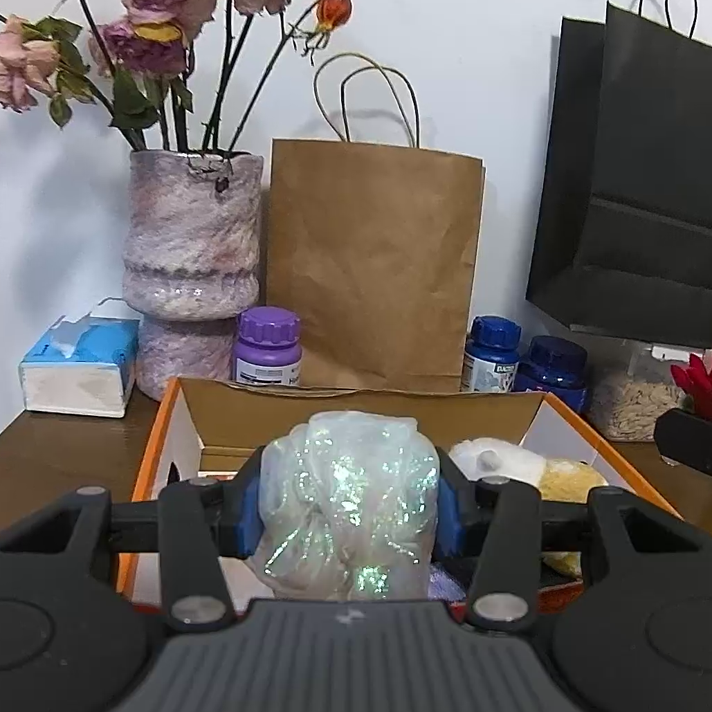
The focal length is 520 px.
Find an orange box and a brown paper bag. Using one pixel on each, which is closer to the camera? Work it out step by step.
Orange box: pixel (210, 424), depth ≈ 39.7 cm
Brown paper bag: pixel (372, 236), depth ≈ 46.6 cm
Comparison: 39.7 < 46.6
Answer: orange box
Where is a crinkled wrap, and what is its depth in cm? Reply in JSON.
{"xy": [345, 486], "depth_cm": 12.0}
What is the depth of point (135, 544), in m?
0.09
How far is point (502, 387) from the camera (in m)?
0.52
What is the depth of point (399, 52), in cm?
47.5
